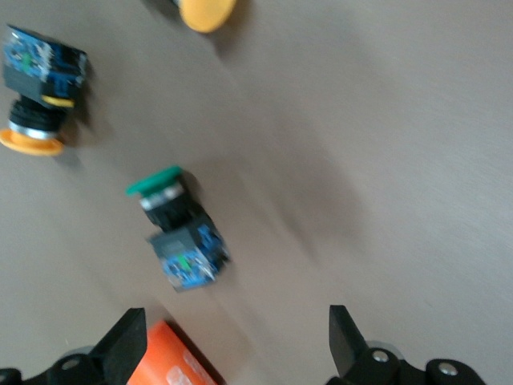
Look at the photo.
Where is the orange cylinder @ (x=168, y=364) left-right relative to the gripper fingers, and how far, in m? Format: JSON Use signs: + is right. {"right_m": -0.056}
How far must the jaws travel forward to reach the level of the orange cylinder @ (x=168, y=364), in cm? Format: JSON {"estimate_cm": 5.7}
